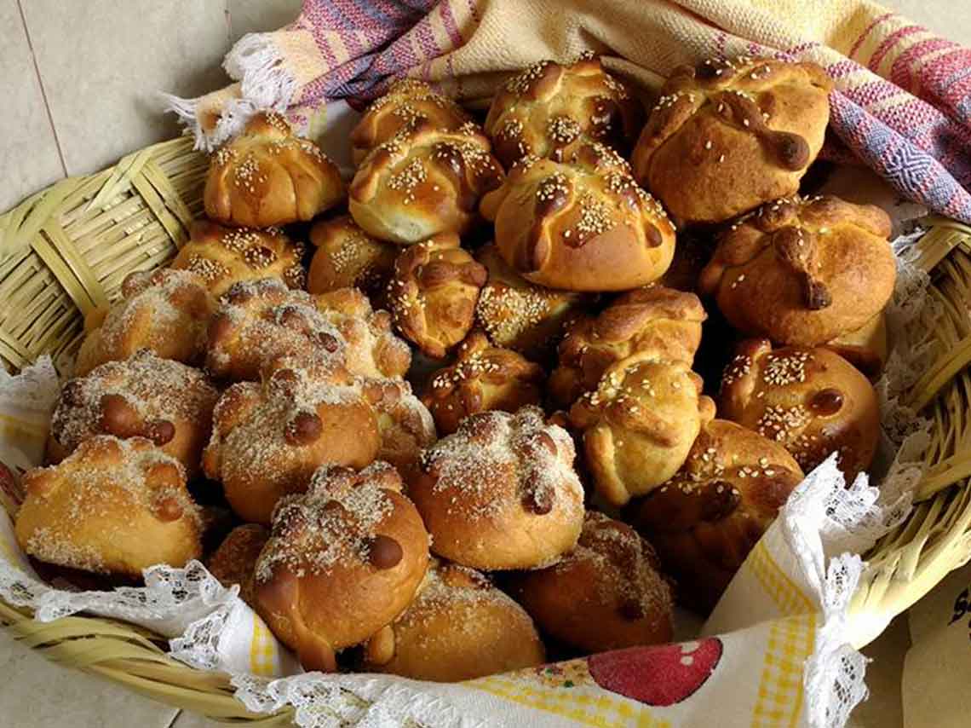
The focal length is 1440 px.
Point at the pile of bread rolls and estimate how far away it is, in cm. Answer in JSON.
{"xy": [513, 389], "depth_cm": 78.1}
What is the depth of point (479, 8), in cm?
93.3
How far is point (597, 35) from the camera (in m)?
0.902
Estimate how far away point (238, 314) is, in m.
0.751
